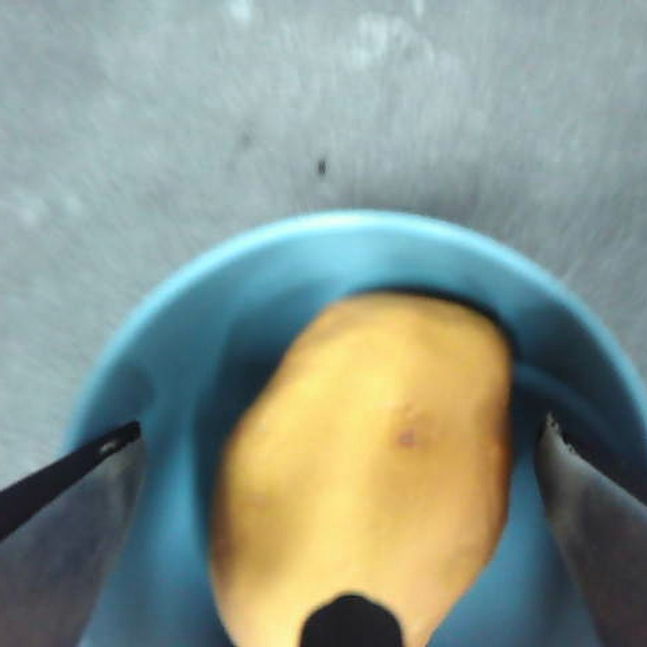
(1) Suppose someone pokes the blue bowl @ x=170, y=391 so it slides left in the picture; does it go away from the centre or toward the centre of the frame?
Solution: away from the centre
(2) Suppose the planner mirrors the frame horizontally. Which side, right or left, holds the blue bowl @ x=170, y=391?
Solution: right
